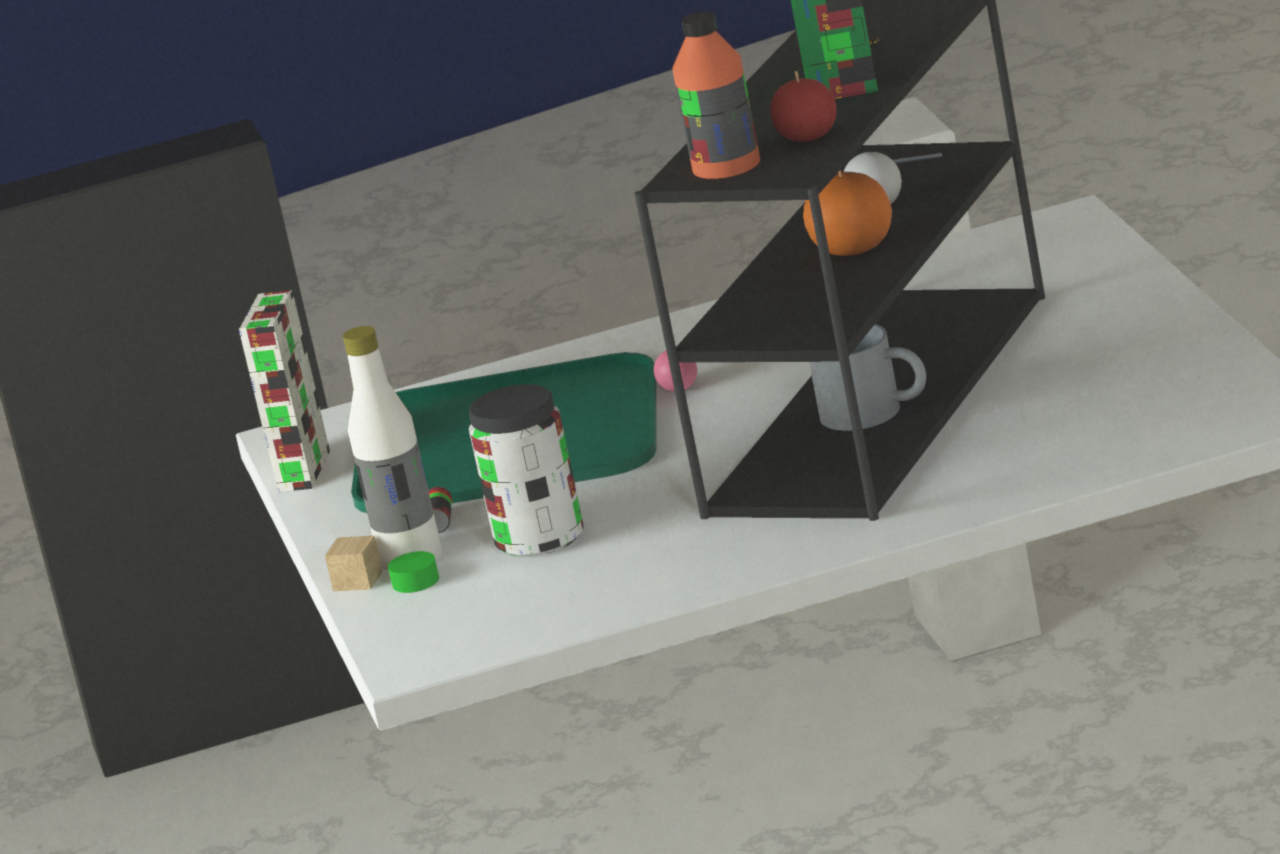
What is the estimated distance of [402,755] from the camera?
6.096 metres

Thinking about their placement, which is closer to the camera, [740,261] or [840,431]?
[840,431]

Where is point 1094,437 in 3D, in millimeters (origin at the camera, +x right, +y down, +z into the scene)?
(420, 10, 4416)

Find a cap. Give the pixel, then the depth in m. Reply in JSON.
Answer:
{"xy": [413, 572], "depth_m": 4.380}

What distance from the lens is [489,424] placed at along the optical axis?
171.60 inches

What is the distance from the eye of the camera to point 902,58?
4478 mm

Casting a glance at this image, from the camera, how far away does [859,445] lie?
4.312 m

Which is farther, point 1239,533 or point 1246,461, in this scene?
point 1239,533

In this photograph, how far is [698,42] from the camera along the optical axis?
4247 millimetres

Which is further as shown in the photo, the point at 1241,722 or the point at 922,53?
the point at 1241,722

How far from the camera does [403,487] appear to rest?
4402 mm

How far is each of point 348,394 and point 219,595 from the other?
3.671 ft

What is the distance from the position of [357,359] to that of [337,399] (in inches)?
112.51

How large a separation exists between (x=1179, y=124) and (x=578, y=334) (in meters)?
1.062

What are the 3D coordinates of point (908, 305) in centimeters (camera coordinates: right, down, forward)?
(26.8, -12.1, 475.7)

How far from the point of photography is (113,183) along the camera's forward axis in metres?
5.916

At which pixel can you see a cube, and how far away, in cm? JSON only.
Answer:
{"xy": [353, 563], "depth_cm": 440.4}

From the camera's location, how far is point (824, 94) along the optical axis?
4.301m

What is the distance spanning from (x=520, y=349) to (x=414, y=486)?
285.7cm
